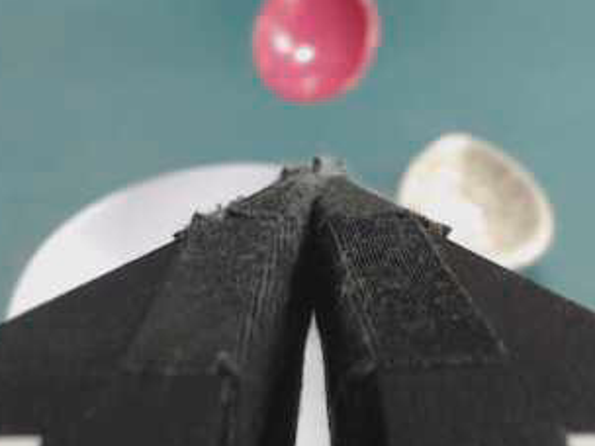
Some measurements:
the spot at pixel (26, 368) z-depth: 0.066 meters.
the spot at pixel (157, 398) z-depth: 0.062 meters.
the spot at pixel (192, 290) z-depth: 0.077 meters.
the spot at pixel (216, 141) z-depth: 0.574 meters.
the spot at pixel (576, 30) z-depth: 0.655 meters.
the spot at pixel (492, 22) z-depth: 0.658 meters.
